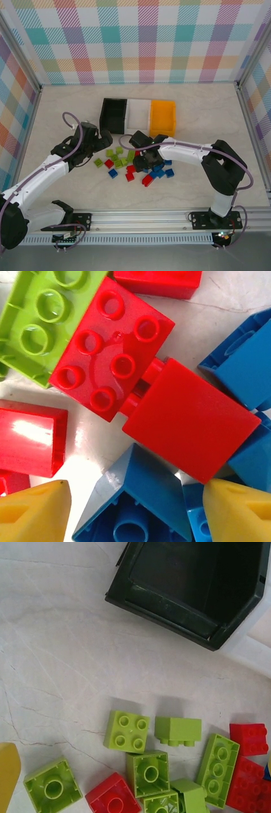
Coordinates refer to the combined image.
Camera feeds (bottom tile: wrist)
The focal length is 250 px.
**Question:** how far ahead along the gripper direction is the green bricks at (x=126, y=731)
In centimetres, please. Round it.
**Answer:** 9 centimetres

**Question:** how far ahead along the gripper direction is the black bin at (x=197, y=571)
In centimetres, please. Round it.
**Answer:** 24 centimetres

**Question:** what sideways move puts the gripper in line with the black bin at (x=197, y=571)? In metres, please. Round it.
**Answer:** right by 0.06 metres

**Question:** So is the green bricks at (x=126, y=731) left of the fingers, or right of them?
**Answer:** left

